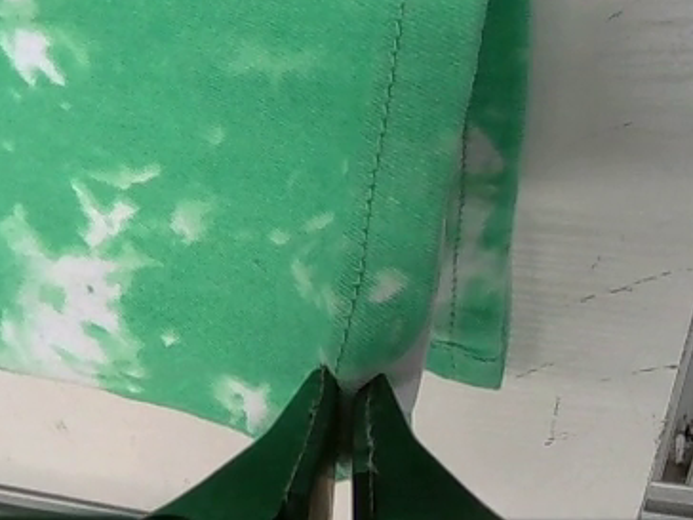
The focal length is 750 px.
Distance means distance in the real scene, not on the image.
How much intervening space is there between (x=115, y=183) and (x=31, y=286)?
48mm

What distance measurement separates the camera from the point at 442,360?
0.665ft

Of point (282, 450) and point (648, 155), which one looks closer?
point (282, 450)

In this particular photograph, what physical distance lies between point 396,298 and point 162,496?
20.4 cm

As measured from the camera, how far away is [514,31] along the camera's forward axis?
15.7 cm

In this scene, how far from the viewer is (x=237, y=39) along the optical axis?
16.2cm

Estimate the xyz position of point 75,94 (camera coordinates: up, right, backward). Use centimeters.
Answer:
(3.9, -6.4, -18.1)

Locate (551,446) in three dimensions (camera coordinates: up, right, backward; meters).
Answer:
(-0.059, 0.065, -0.230)

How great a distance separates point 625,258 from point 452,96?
0.236 feet

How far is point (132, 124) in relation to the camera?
18.1cm

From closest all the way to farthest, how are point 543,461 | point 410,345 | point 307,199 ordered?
1. point 410,345
2. point 307,199
3. point 543,461

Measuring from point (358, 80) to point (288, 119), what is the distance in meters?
0.02

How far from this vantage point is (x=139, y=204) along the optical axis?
191 millimetres

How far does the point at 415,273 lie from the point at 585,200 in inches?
2.27

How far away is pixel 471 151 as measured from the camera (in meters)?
0.17

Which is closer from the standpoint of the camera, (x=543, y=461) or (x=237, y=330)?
(x=237, y=330)

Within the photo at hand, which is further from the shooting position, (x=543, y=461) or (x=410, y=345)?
(x=543, y=461)

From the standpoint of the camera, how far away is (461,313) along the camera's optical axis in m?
0.20

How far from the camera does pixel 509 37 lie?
0.16 m

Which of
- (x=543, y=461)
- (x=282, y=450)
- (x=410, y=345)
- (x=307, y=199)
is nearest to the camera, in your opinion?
(x=282, y=450)

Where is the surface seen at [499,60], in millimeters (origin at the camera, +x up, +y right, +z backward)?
(43, 33, -161)

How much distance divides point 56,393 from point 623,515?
0.686ft

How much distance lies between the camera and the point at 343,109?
0.522 feet
